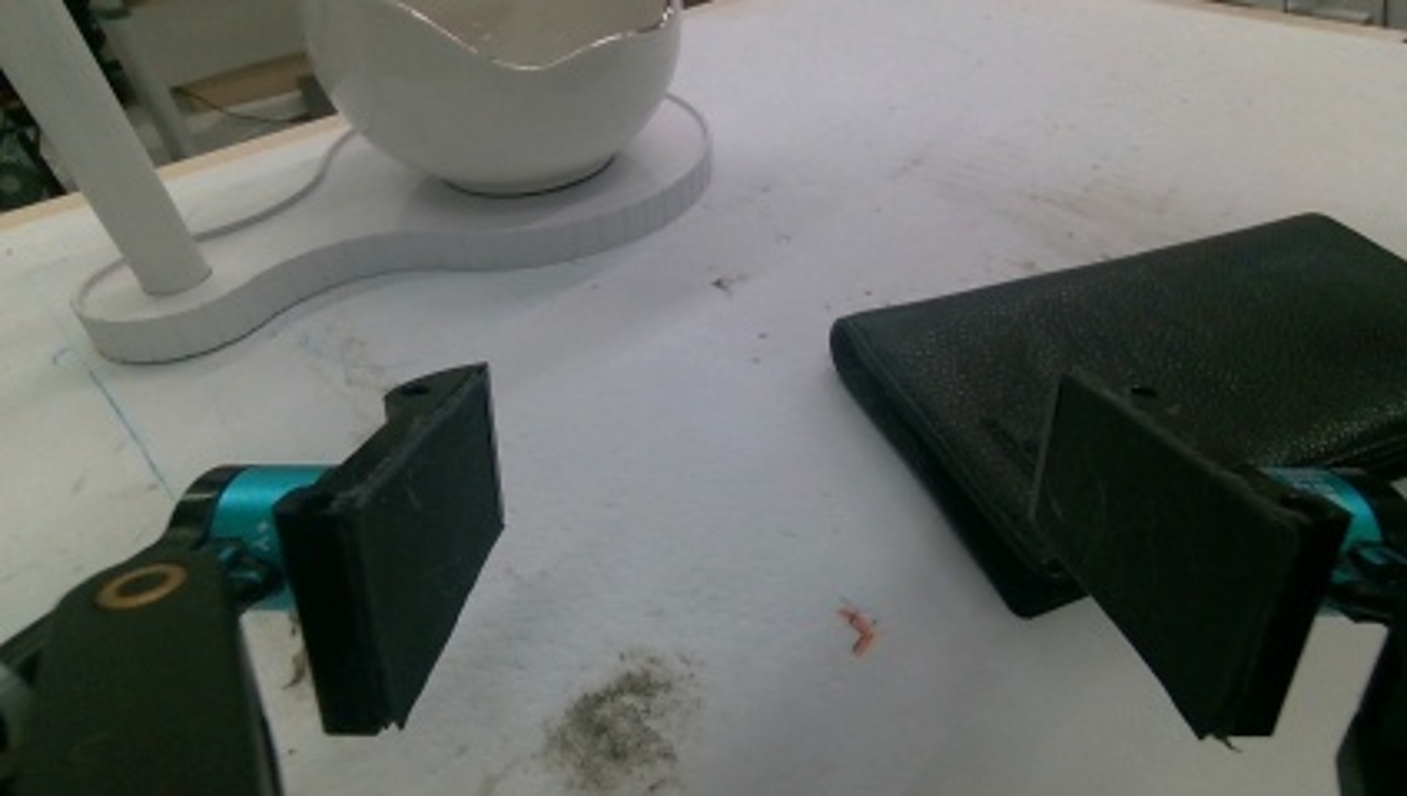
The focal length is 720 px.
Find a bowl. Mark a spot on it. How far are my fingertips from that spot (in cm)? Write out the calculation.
Where the fingertips would meet: at (769, 438), depth ~ 11.2 cm
Bowl: at (499, 91), depth ~ 22.8 cm
Ahead = object depth - fingertip depth = 22.8 - 11.2 = 11.6 cm
Right of the fingertips ~ -7.5 cm
Down from the fingertips ~ -10.4 cm
Total distance = sqrt(ahead**2 + right**2 + down**2) = sqrt(11.6**2 + (-7.5)**2 + (-10.4)**2) = 17.3 cm
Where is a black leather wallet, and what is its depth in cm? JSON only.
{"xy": [1249, 323], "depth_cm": 20.5}
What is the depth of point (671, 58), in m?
0.267
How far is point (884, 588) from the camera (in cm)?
16.0
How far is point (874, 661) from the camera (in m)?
0.147
